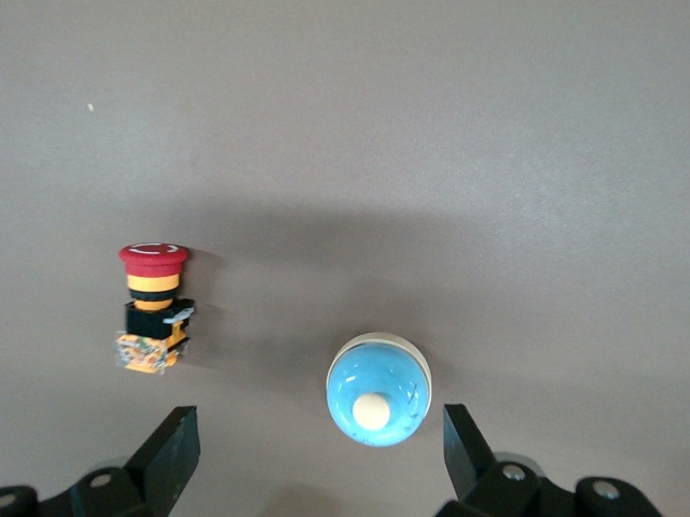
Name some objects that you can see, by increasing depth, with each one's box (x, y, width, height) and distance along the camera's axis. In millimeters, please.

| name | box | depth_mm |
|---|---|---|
| blue dome push button | [327, 333, 104, 114] | 225 |
| red emergency stop button | [120, 243, 69, 35] | 243 |

